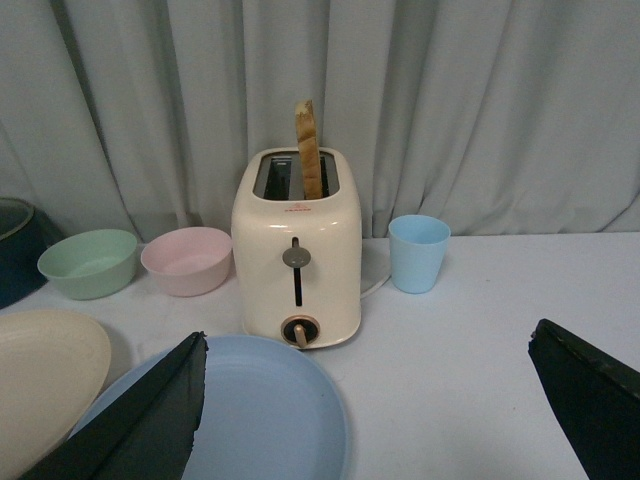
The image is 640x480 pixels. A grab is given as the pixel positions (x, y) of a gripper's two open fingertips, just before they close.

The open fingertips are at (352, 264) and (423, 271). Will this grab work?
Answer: No

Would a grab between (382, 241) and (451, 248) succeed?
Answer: Yes

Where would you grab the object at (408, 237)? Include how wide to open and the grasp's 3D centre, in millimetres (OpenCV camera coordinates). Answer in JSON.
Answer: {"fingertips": [[381, 240], [452, 251]], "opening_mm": 90, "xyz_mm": [124, 2, 516]}

